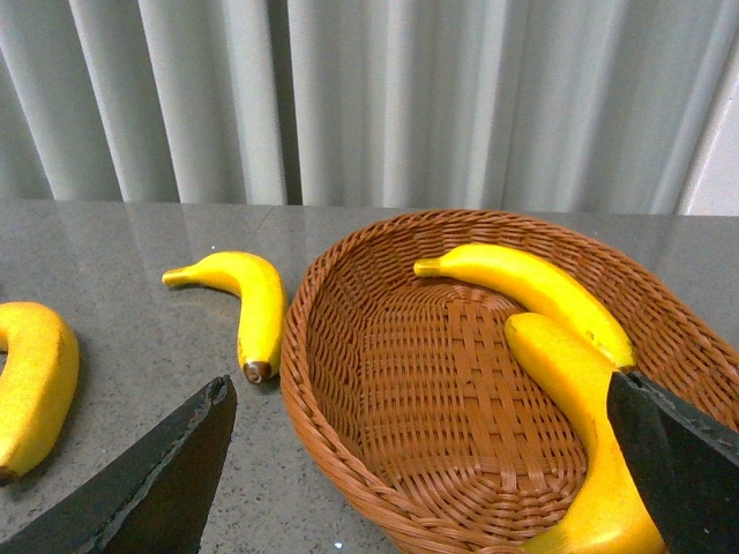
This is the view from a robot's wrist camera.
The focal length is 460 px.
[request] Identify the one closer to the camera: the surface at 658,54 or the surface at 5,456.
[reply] the surface at 5,456
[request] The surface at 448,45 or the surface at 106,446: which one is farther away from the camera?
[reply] the surface at 448,45
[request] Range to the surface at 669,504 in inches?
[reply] 3 inches
